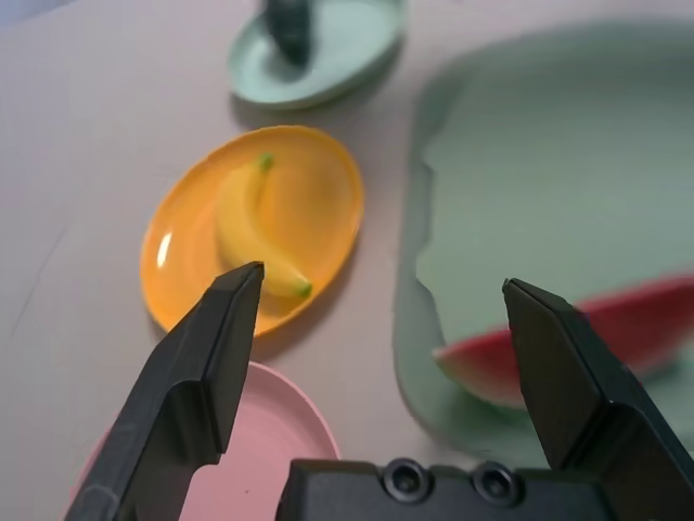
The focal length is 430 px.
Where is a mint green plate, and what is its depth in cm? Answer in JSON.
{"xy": [358, 33], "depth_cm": 39.8}
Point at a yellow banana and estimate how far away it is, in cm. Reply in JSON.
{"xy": [242, 241], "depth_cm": 31.3}
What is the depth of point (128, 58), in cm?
52.9
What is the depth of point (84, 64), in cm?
55.8
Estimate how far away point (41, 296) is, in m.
0.389
